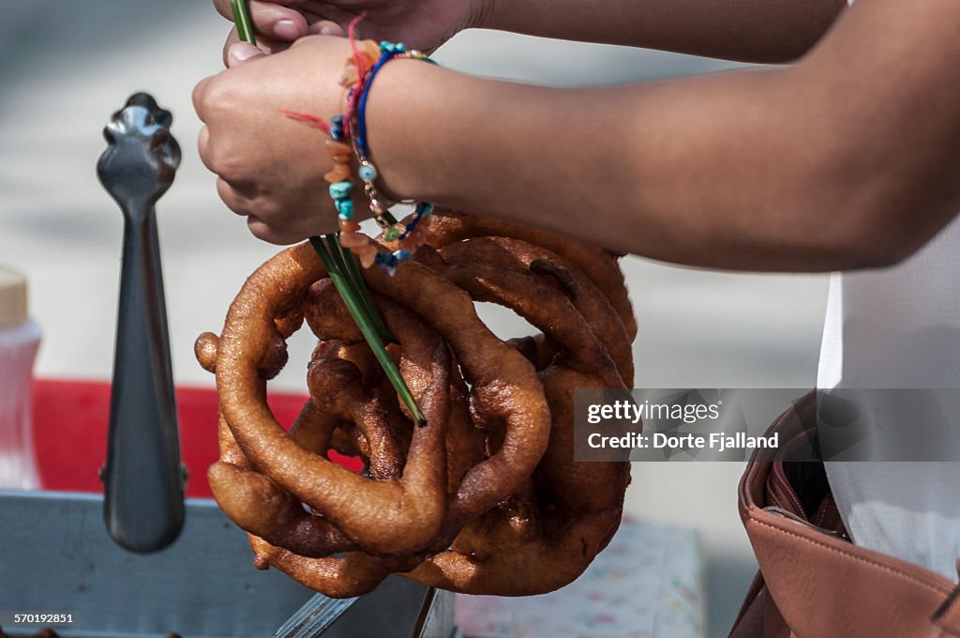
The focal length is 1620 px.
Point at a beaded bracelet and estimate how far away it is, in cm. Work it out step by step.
Position in the image: (367, 169)
Opposite edges: (352, 38), (381, 265)
Apparent size = sqrt((381 - 352)**2 + (265 - 38)**2) = 229 px
Actual size ~ 9.0 cm
Distance = focal length * actual size / apparent size = 1620 * 9.0 / 229 = 63.7 cm
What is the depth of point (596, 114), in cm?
61.0
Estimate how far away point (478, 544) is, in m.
0.724
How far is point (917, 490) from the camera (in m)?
0.717
